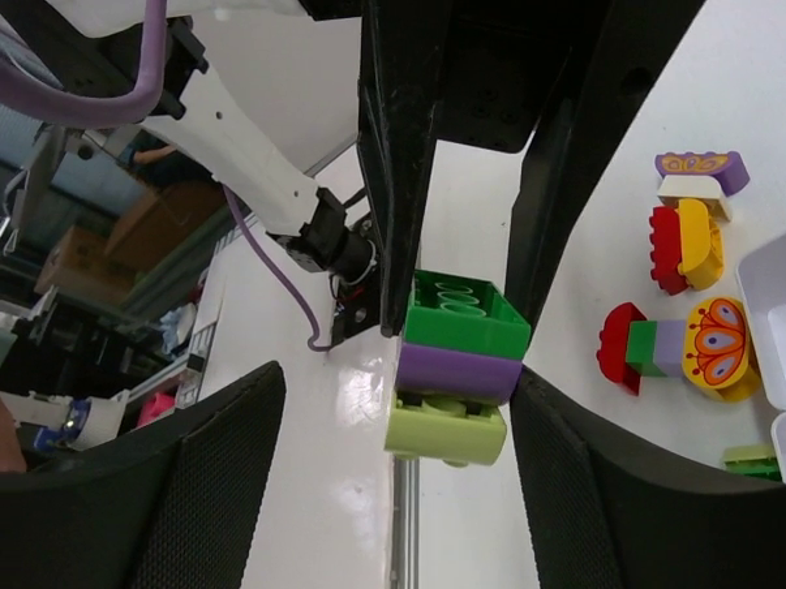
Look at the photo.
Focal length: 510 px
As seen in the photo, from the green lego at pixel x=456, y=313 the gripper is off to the left.
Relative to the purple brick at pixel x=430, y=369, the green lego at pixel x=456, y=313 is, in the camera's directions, 0.6 centimetres right, 1.4 centimetres up and 0.3 centimetres back.
